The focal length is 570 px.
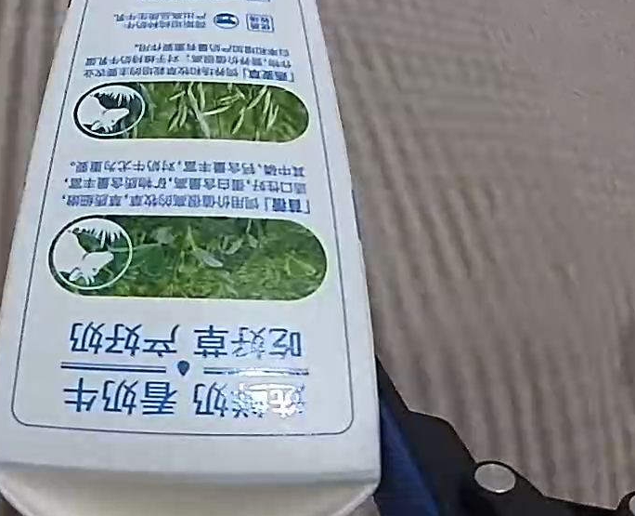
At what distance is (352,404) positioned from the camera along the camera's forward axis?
96 millimetres

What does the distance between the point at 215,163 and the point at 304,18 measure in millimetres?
52

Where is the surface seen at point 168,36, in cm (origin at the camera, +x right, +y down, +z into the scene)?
(-3.4, -5.3, 12.6)

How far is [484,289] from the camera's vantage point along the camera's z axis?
0.22 m

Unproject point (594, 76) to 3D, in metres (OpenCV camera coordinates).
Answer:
(0.198, -0.117, 0.348)

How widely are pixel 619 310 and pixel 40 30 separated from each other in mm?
288

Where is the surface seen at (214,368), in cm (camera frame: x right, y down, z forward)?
(-1.7, 1.9, 9.3)

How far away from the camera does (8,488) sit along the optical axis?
3.02 inches

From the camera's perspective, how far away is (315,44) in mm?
132

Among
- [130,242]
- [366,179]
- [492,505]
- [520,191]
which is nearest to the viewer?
[492,505]

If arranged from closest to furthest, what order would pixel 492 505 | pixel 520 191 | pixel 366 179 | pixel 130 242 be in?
1. pixel 492 505
2. pixel 130 242
3. pixel 366 179
4. pixel 520 191

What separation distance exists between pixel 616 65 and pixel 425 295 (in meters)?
0.30

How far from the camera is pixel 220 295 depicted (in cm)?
9.9

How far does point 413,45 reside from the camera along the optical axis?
281 mm

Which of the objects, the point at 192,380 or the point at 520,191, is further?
the point at 520,191

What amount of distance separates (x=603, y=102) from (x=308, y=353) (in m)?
0.33

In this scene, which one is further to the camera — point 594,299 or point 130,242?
point 594,299

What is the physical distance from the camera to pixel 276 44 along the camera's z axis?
129mm

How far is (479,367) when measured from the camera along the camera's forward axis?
0.660 feet

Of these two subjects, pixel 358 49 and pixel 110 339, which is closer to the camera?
pixel 110 339

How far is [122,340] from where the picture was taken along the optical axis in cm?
9.1

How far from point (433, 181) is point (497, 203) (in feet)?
0.11

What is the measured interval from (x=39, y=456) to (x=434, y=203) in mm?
184
